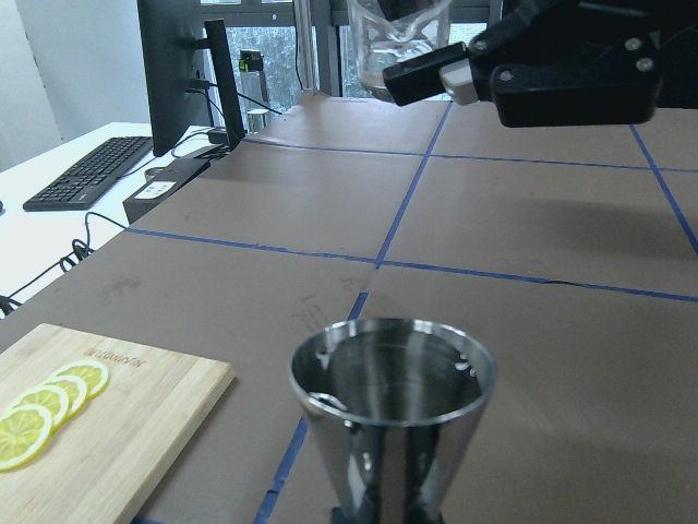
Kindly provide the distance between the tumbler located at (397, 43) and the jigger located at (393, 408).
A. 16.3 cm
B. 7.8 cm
A
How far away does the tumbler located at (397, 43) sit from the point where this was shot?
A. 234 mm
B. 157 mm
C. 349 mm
A
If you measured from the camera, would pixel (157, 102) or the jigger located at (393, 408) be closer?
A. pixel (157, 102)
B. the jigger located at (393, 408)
B
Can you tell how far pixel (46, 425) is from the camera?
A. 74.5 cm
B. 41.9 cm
B
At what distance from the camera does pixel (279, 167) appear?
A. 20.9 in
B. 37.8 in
B
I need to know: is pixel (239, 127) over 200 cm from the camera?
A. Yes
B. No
B
